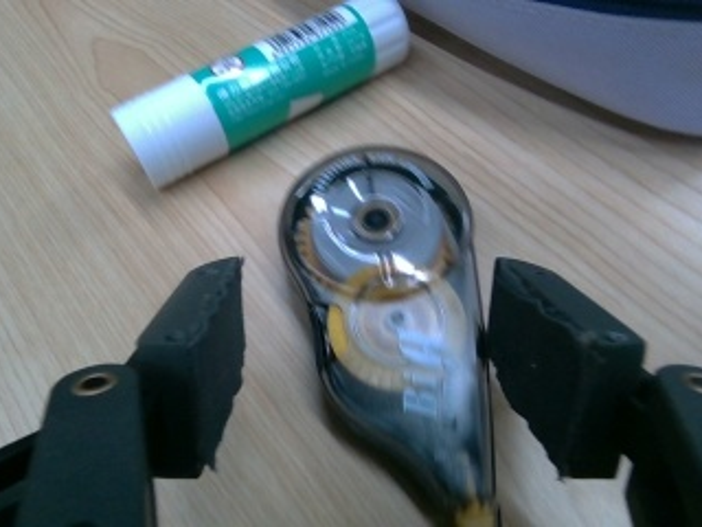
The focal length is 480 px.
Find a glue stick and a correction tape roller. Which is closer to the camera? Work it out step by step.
Glue stick: at (264, 84), depth ≈ 14.1 cm
Correction tape roller: at (391, 319), depth ≈ 9.3 cm
Compare the depths: 9.3 < 14.1
Closer to the camera: correction tape roller
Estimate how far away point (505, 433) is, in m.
0.098
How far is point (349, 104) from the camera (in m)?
0.165
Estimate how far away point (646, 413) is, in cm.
6.4
